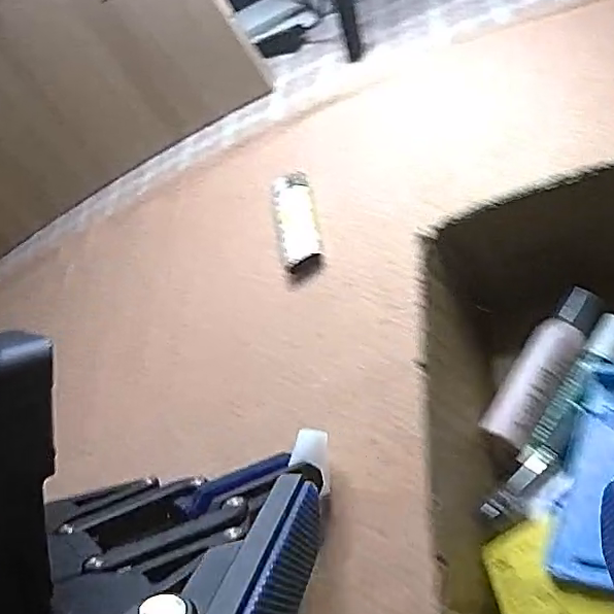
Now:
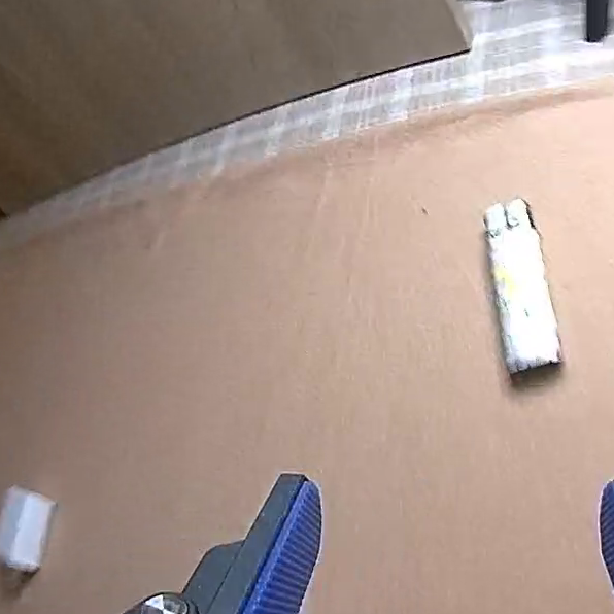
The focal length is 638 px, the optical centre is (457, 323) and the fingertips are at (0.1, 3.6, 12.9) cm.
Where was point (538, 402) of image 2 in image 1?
[307, 287]
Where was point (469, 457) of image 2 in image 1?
[267, 334]
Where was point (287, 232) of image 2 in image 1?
[155, 238]
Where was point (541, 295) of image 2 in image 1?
[308, 222]
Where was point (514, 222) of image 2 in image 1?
[291, 183]
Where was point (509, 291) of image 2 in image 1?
[286, 225]
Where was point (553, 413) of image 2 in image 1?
[316, 291]
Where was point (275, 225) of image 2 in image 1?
[147, 235]
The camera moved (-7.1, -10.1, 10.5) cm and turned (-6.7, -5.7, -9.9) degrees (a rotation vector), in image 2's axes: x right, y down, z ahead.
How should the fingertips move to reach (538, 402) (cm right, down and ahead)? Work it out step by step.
In image 1: (307, 287)
Lens distortion: small
Corrected for the turn = (307, 287) rotated by (6.7, 5.7, 9.9) degrees = (385, 193)
Parallax in y = 193 − 402 = -209 px
Pixels from centre = 193 − 323 = -130 px
Depth = (focal length × move down − pixels from centre × move ahead) ÷ parallax = (638 × (-10.1) − (-130) × 10.5) ÷ (-209) = (-6443.8 − (-1365)) ÷ (-209) = -5078.8 ÷ (-209) = 24.3 cm
Right of the camera = (x − centre x) × depth ÷ focal length = (538 − 457) × 24.3 ÷ 638 = 3.1 cm
Down from the camera = (y − centre y) × depth ÷ focal length = (402 − 323) × 24.3 ÷ 638 = 3.0 cm
Offset = (right, down, depth) − fingertips = (3.1, 3.0, 24.3) − (0.1, 3.6, 12.9) = (3.0, -0.6, 11.4) cm
Would closing now pinch that exact spot? no
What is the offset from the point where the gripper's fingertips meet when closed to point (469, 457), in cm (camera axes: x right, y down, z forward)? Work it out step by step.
In image 1: (267, 334)
Lens distortion: small
Corrected for the turn = (267, 334) rotated by (6.7, 5.7, 9.9) degrees = (340, 233)
Parallax in y = 233 − 457 = -224 px
Pixels from centre = 233 − 323 = -90 px
Depth = (focal length × move down − pixels from centre × move ahead) ÷ parallax = (638 × (-10.1) − (-90) × 10.5) ÷ (-224) = (-6443.8 − (-945)) ÷ (-224) = -5498.8 ÷ (-224) = 24.5 cm
Right of the camera = (x − centre x) × depth ÷ focal length = (469 − 457) × 24.5 ÷ 638 = 0.5 cm
Down from the camera = (y − centre y) × depth ÷ focal length = (457 − 323) × 24.5 ÷ 638 = 5.1 cm
Offset = (right, down, depth) − fingertips = (0.5, 5.1, 24.5) − (0.1, 3.6, 12.9) = (0.4, 1.5, 11.6) cm
Would closing now pinch that exact spot? no
